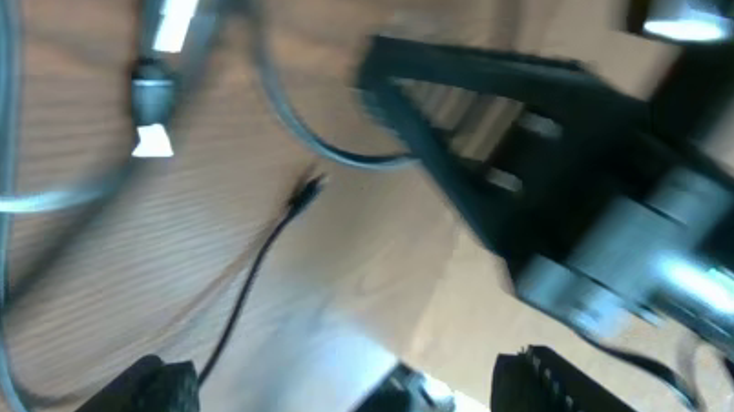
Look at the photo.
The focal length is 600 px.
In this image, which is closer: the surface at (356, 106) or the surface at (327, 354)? surface at (356, 106)
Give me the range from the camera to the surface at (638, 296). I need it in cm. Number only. 18.9
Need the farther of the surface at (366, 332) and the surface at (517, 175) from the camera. surface at (366, 332)
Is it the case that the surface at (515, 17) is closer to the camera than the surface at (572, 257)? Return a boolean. False
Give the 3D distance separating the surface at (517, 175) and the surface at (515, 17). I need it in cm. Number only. 49.3
